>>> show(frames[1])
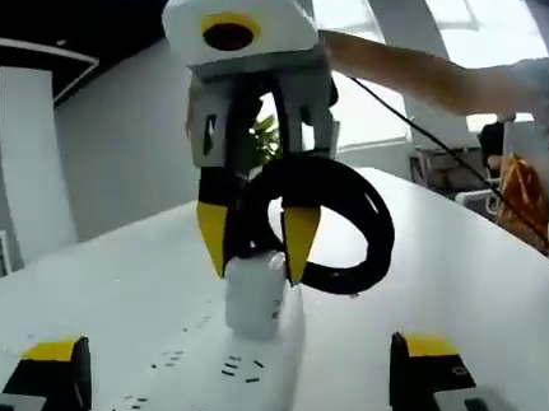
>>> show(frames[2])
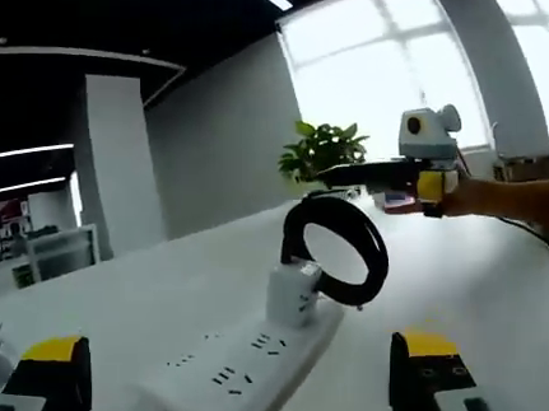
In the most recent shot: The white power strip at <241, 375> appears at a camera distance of 0.15 meters.
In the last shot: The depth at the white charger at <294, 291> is 0.20 meters.
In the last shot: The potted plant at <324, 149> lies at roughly 0.99 meters from the camera.
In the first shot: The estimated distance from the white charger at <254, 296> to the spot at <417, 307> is 0.15 meters.
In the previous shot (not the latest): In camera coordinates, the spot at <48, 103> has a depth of 2.04 meters.
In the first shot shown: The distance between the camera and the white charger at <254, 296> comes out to 0.16 meters.
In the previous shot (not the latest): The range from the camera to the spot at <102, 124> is 2.53 meters.
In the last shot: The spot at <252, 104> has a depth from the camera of 2.71 meters.
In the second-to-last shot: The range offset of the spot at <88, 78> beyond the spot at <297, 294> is 2.23 meters.
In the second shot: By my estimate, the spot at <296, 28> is 2.40 meters from the camera.
